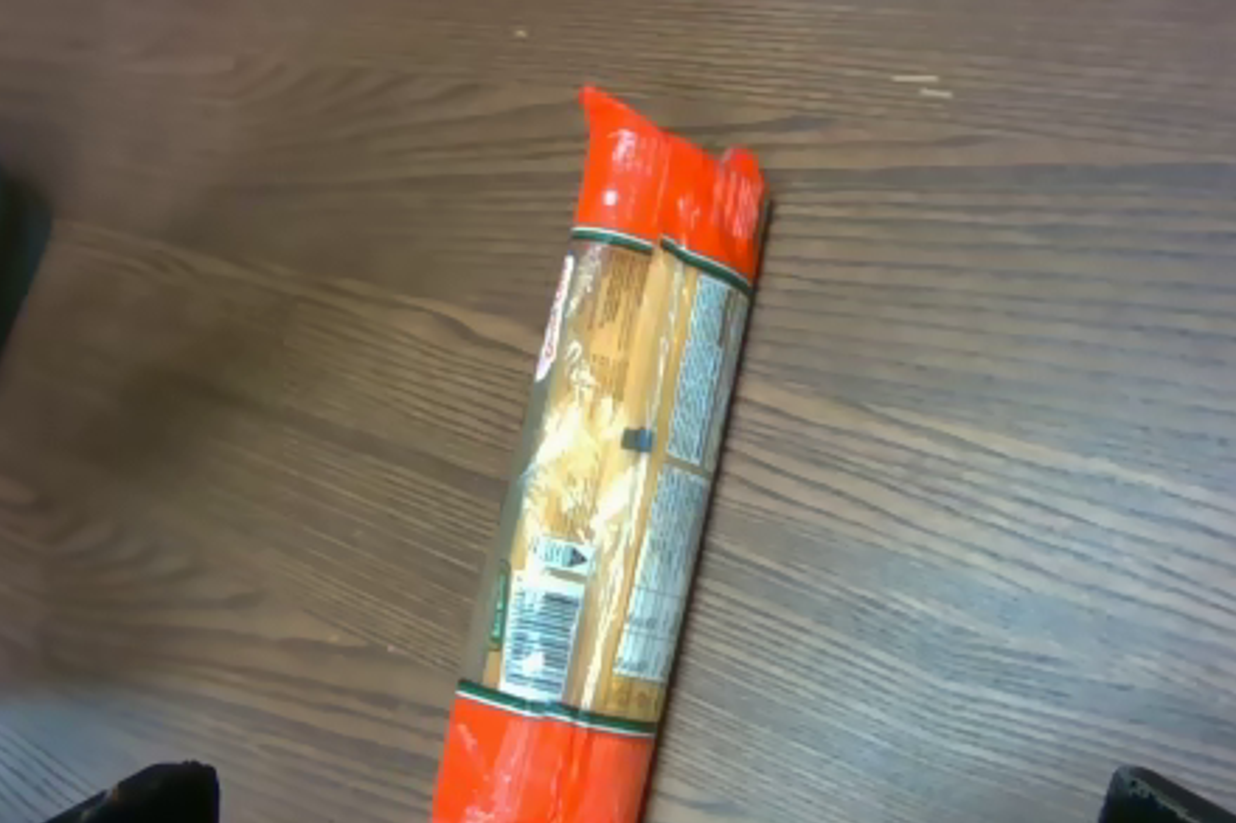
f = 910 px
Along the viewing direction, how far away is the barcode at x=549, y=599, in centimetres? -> 33.1 centimetres.
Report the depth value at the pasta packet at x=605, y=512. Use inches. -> 13.4 inches.
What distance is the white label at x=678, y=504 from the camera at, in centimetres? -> 35.4 centimetres.
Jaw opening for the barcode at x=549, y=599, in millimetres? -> 24 millimetres.
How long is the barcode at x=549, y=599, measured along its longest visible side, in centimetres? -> 4.3 centimetres.
